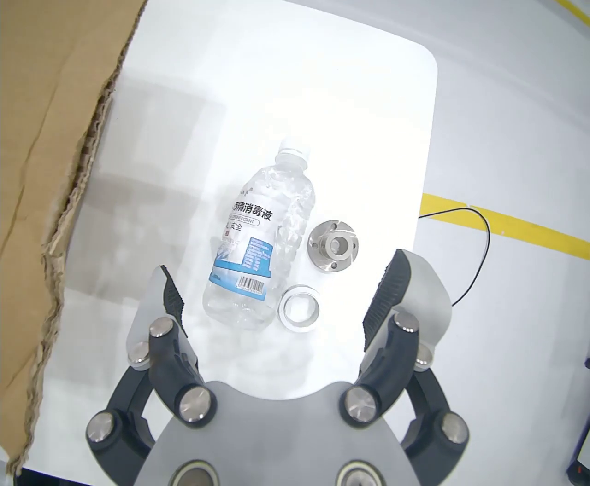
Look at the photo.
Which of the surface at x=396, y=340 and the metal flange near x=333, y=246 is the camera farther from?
the metal flange near x=333, y=246

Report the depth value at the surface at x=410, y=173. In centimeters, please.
26.2 cm

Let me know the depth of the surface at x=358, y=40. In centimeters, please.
25.9 cm

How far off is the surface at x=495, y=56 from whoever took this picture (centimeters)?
100.1 cm

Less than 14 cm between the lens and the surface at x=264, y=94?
no

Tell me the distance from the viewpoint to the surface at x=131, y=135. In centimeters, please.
22.6 cm

